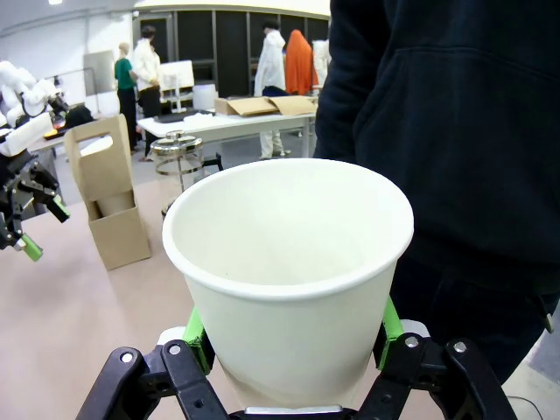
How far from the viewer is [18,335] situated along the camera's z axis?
12.57 inches

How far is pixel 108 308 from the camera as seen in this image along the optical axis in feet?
1.285

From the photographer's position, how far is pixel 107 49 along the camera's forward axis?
4898 millimetres

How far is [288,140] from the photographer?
4846mm

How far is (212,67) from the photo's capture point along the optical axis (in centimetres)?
628.4

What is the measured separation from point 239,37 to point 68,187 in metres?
5.279

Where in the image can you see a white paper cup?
(289, 263)

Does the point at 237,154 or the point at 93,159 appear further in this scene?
the point at 237,154

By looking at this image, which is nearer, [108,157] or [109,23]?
[108,157]

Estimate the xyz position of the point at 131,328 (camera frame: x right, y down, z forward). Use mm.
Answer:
(-188, 142, 361)

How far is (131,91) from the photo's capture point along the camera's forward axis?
388.7 centimetres

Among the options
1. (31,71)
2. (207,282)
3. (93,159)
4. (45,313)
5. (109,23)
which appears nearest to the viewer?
(207,282)

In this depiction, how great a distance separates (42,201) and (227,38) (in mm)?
7004

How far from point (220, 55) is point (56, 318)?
275.45 inches

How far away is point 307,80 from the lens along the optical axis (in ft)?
14.899

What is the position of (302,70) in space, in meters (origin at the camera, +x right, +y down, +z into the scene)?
(0.341, -2.186, 4.439)

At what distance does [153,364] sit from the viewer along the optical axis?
9.3 centimetres

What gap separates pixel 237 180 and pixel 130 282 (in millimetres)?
396
